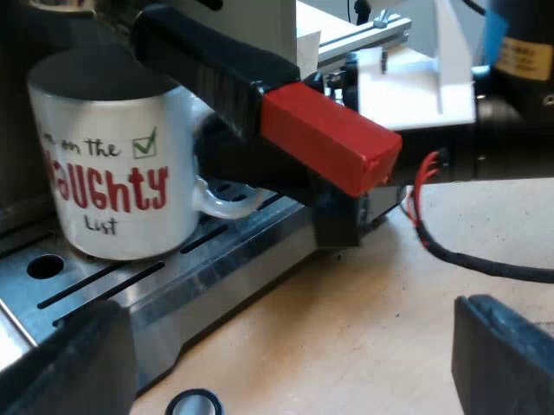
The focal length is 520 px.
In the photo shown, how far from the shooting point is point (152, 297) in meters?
0.286

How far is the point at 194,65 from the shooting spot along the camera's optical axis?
19.2 centimetres

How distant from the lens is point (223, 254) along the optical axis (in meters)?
0.315

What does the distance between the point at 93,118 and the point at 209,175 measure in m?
0.071

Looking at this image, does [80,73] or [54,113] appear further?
[80,73]

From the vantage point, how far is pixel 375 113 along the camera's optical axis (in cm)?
25.1

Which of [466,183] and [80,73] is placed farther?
[466,183]

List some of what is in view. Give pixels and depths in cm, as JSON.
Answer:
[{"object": "slotted metal drip tray", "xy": [216, 277], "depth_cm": 30.6}, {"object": "espresso machine", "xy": [268, 26], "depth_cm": 41.4}]

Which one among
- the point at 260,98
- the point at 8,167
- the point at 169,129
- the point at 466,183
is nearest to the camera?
the point at 260,98

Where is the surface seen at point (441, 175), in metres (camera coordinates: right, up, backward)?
(0.079, 0.023, -0.265)

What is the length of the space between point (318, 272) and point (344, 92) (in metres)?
0.163

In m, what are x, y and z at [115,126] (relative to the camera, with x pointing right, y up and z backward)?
(-0.079, 0.044, -0.247)

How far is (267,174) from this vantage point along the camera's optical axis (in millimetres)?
272

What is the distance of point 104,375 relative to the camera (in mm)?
104

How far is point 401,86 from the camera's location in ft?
0.842

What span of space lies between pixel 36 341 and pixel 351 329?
0.189m

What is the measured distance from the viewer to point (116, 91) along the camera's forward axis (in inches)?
10.13

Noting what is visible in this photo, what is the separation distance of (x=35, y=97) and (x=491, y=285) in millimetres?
323
